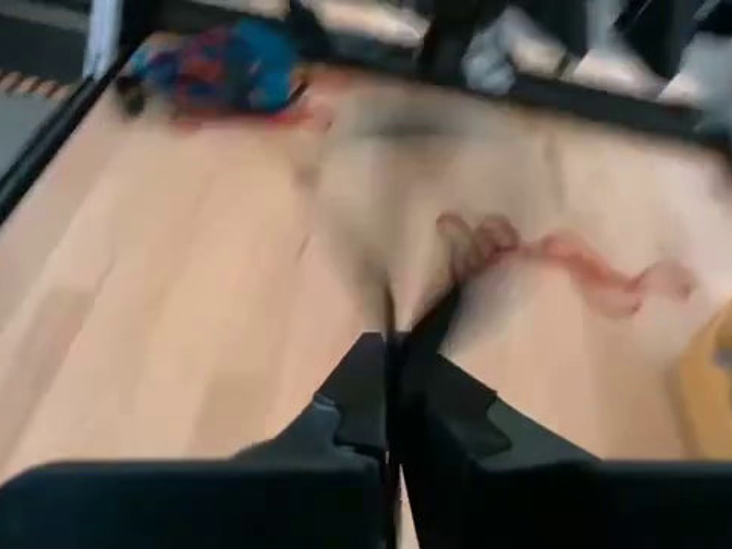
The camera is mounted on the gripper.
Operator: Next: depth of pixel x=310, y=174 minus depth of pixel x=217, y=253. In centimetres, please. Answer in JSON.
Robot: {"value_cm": 7.8}
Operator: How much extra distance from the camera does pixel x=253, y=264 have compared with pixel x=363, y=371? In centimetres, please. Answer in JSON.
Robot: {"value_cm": 30.6}
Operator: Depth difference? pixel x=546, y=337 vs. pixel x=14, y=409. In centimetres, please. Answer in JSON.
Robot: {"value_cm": 11.6}
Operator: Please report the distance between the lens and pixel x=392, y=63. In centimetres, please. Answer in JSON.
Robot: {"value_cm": 58.8}
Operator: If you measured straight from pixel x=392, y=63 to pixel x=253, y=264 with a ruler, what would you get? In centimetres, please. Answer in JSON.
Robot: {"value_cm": 33.6}
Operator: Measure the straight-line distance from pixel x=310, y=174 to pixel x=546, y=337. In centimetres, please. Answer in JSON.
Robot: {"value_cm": 25.2}
